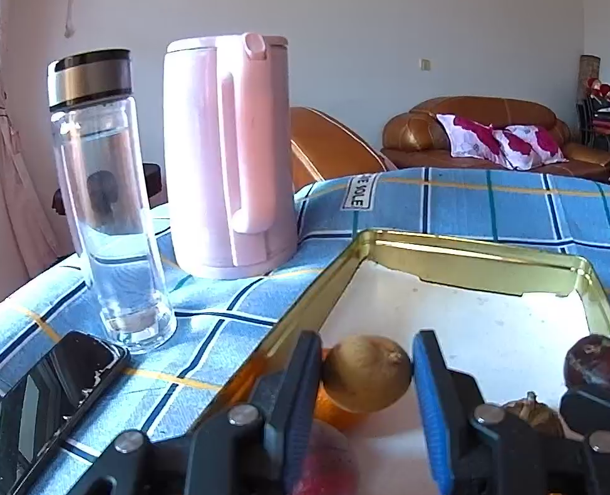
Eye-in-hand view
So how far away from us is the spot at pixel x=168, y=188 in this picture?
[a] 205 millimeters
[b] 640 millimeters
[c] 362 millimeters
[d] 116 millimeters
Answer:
c
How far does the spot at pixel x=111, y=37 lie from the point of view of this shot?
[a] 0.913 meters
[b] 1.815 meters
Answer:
b
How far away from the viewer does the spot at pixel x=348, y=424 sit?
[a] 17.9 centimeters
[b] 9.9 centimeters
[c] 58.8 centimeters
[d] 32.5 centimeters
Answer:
a
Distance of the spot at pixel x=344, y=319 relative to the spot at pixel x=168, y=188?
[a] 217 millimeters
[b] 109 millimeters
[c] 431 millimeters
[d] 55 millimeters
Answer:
a
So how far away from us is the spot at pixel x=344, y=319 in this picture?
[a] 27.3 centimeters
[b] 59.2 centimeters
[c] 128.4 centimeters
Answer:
a
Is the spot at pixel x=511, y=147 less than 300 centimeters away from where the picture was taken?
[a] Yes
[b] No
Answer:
a
